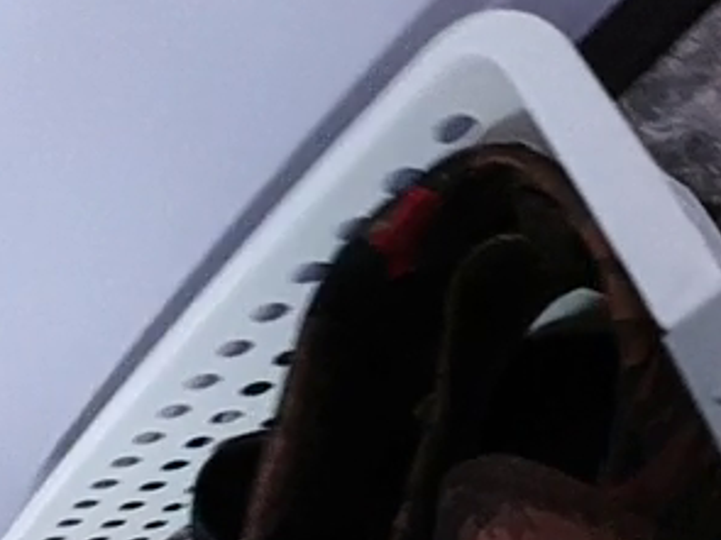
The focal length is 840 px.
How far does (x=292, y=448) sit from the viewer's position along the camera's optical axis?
0.165 metres

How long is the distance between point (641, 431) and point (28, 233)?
174mm

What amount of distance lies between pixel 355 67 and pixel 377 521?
11.4 cm

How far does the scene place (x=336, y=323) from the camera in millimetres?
164

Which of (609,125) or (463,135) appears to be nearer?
(609,125)

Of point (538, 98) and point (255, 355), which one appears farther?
point (255, 355)

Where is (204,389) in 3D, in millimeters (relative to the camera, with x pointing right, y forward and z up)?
(-38, 201, -29)

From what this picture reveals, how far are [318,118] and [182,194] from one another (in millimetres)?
44

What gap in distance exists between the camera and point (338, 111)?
0.223 m

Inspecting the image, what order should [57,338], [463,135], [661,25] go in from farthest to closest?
[57,338] → [661,25] → [463,135]

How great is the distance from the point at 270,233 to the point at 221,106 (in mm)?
59

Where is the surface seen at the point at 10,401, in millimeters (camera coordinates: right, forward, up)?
(-125, 280, -46)

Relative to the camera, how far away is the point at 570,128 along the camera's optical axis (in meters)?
0.116

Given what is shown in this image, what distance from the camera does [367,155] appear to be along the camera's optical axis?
0.153m

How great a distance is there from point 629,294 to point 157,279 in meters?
0.173

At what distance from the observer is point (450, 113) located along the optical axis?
0.479 ft

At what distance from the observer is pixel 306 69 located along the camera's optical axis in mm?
209

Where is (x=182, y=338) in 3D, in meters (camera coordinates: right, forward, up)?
(-0.040, 0.185, -0.015)

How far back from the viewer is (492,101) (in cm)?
14.1

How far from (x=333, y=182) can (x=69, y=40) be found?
0.075 m

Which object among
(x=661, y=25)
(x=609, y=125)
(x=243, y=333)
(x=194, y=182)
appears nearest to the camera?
(x=609, y=125)

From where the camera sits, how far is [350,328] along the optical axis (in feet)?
0.540
